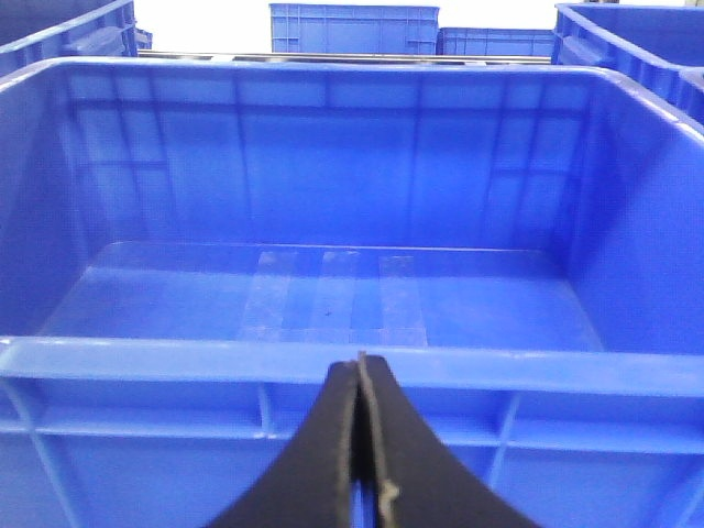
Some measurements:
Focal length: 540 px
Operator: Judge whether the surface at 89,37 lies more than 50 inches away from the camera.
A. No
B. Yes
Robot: A
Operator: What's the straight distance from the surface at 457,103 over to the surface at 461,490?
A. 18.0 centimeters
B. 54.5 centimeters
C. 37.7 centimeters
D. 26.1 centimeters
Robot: C
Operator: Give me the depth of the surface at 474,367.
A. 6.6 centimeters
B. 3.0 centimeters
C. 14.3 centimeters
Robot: C
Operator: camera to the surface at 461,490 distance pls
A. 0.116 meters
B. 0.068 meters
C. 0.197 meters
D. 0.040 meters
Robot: B
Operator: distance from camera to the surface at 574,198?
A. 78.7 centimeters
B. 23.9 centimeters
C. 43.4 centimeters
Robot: C
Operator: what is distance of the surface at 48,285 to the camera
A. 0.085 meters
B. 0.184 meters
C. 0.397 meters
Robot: C
